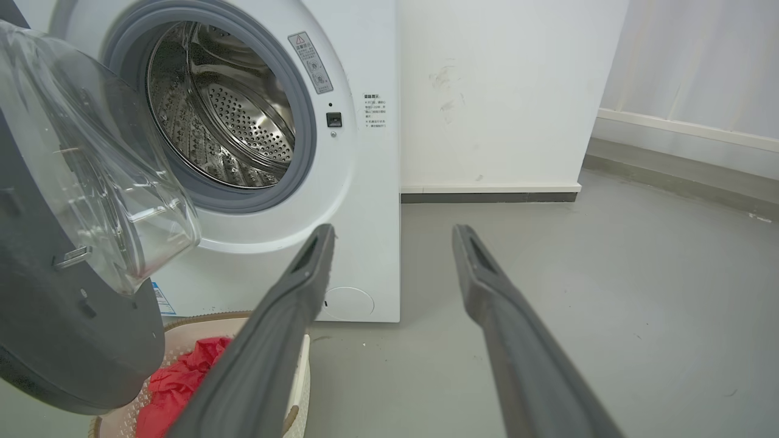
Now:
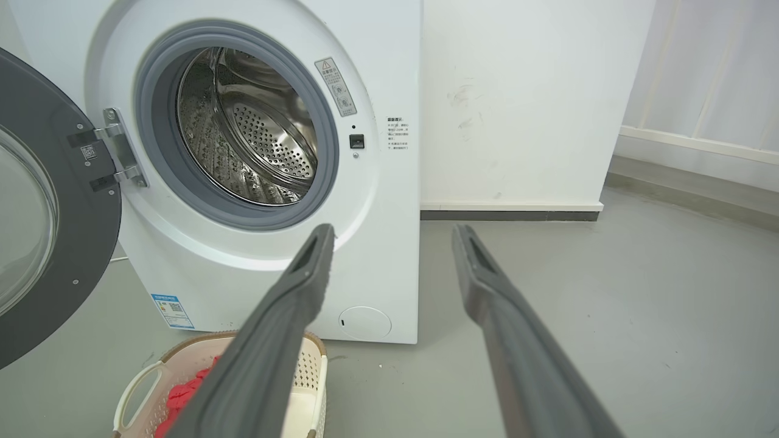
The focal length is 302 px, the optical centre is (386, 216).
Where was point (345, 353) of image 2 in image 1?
[328, 333]
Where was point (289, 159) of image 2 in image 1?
[269, 142]
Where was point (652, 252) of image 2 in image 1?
[626, 230]
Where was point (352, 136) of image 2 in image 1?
[329, 114]
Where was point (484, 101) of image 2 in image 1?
[465, 83]
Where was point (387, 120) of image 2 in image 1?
[364, 97]
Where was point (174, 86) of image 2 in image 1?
[143, 64]
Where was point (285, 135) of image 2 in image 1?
[263, 117]
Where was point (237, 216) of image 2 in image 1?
[214, 199]
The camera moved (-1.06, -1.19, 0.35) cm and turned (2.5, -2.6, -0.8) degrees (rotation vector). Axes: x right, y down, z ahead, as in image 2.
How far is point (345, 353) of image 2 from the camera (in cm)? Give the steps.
Match in image 1: (328, 333)
Lens distortion: small
Corrected for the turn = (328, 333) rotated by (-2.5, 2.6, 0.8) degrees = (339, 347)
Parallax in x = 339 − 345 = -6 px, too small to triangulate
Depth by eye ≈ 68.9 cm
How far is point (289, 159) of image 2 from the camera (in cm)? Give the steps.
Match in image 1: (269, 142)
Lens distortion: small
Corrected for the turn = (269, 142) rotated by (-2.5, 2.6, 0.8) degrees = (286, 155)
Parallax in y = 155 − 159 = -4 px, too small to triangulate
Depth by eye ≈ 88.3 cm
